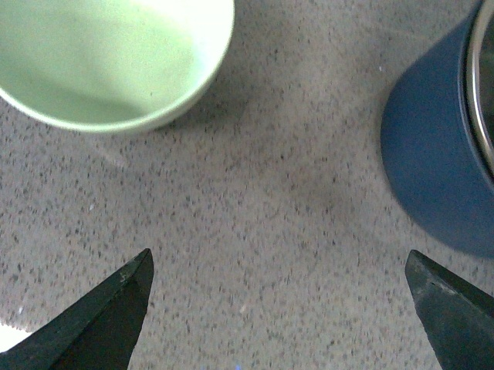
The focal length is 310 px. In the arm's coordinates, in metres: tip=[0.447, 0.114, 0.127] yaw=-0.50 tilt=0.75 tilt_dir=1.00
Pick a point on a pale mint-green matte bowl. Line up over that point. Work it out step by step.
Pale mint-green matte bowl: pixel (89, 65)
Spot straight below the gripper: (247, 257)
Error right in the picture ≈ -0.112 m
Error up in the picture ≈ 0.127 m
Picture right, in the arm's axes = (cos(yaw), sin(yaw)) = (cos(-0.50), sin(-0.50)) = (0.878, -0.479)
Picture up, in the arm's axes = (-sin(yaw), cos(yaw)) = (0.479, 0.878)
Move = error right * picture right + error up * picture up = -0.112 * (0.878, -0.479) + 0.127 * (0.479, 0.878) = (-0.038, 0.165) m
Goal = tip + move = (0.447, 0.114) + (-0.038, 0.165) = (0.409, 0.279) m
Length of the move = sqrt((-0.038)^2 + 0.165^2) = 0.169 m
Lined up to begin with (within 0.02 m)? 0.169 >= 0.02, so no
